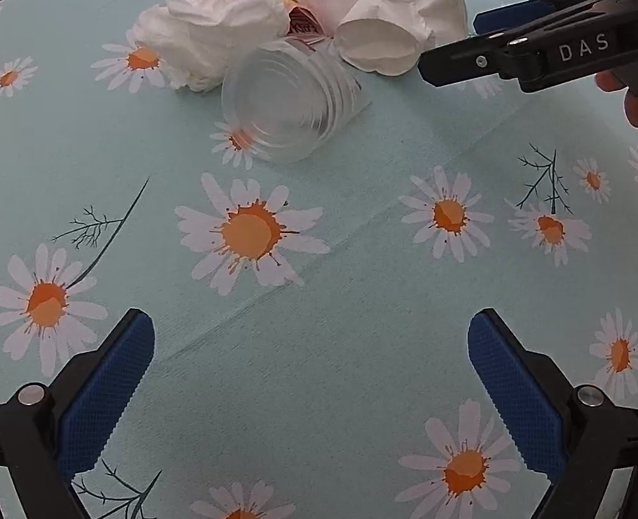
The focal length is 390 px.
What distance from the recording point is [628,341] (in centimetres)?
19.8

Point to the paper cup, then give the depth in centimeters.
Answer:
(393,34), 18.7 centimeters

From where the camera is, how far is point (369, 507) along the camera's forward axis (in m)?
0.148

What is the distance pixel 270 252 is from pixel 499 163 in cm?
15.2

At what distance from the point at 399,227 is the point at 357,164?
40 millimetres

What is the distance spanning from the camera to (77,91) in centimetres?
18.7

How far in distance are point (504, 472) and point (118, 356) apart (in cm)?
18.1

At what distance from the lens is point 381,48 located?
0.201 meters

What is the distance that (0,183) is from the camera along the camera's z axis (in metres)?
0.160

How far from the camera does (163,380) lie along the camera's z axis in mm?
151

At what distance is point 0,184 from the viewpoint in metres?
0.160

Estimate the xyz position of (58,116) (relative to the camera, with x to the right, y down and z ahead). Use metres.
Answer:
(-0.152, -0.077, 0.179)

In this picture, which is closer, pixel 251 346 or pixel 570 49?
pixel 570 49

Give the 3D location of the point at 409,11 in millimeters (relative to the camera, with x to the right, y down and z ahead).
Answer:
(57, -148, 199)

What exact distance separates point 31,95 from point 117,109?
0.069m

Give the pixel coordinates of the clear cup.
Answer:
[285,107]

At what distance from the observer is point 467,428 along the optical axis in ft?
0.547

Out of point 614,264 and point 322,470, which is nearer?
point 322,470

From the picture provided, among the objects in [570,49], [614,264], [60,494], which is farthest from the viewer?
[614,264]
